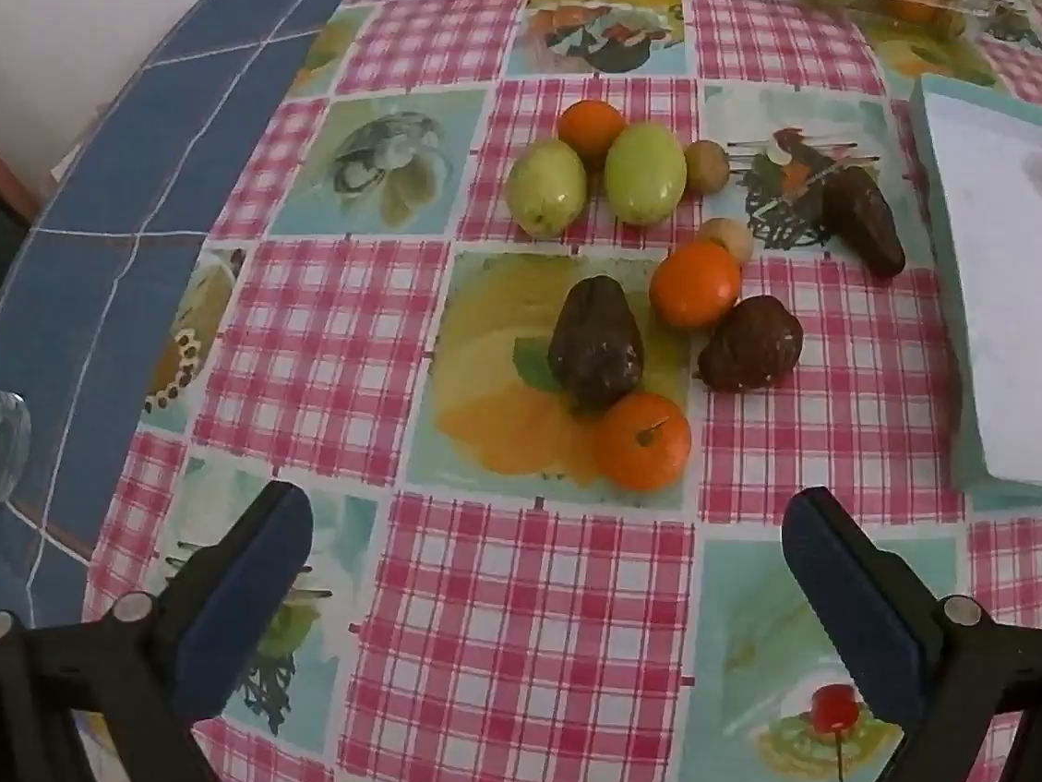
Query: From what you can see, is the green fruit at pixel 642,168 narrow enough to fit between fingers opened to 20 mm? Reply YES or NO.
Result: NO.
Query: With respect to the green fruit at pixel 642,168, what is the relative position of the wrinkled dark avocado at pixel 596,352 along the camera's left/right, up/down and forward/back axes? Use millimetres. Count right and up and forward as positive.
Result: (-26, -82, -37)
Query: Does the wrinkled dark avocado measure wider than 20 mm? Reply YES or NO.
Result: YES.
